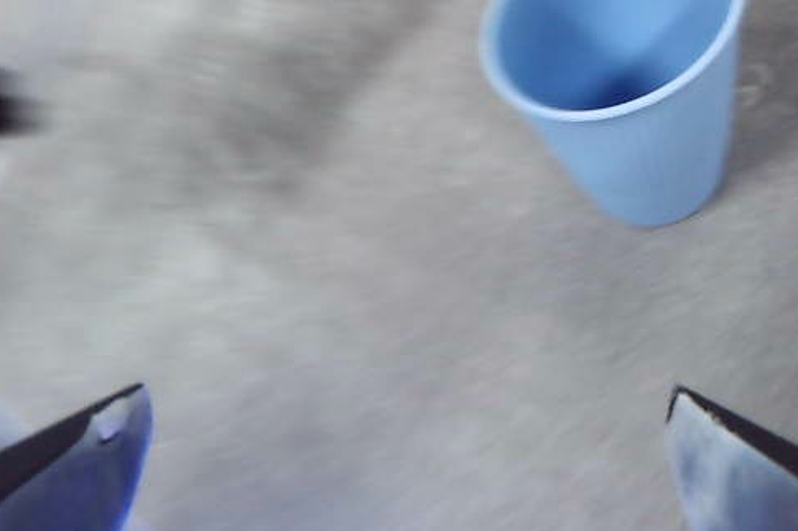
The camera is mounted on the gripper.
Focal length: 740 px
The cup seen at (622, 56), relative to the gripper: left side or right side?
right
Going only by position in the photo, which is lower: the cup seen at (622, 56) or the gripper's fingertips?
the gripper's fingertips
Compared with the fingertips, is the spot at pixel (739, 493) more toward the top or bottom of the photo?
bottom
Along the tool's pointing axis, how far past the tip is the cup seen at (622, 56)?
0.19 m
